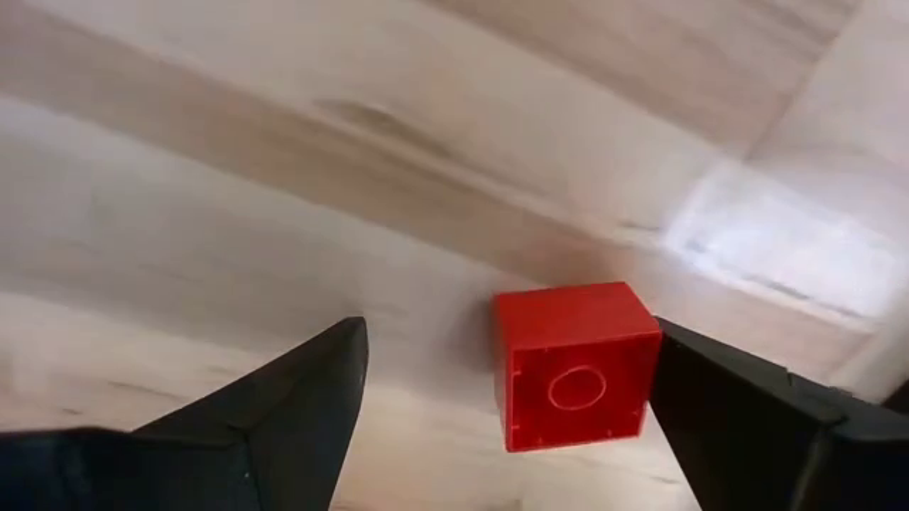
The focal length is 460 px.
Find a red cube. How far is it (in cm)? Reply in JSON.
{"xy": [578, 332], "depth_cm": 9.5}
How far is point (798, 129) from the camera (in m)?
0.102
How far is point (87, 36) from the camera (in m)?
0.078
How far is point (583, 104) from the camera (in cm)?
9.3
